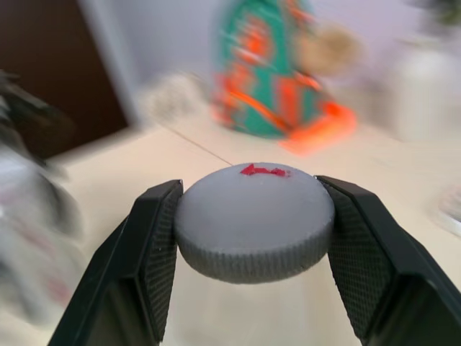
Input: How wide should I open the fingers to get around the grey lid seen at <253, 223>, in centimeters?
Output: 4 centimeters
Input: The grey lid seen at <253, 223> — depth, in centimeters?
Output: 8 centimeters
